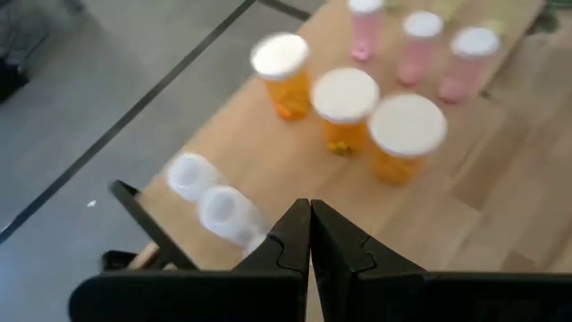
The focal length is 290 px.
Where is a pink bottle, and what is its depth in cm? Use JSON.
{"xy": [475, 45], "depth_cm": 20.6}
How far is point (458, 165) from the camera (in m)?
0.379
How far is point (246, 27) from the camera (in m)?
1.797
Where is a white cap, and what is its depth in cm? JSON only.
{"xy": [407, 122], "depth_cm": 18.4}
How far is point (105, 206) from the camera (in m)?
1.461
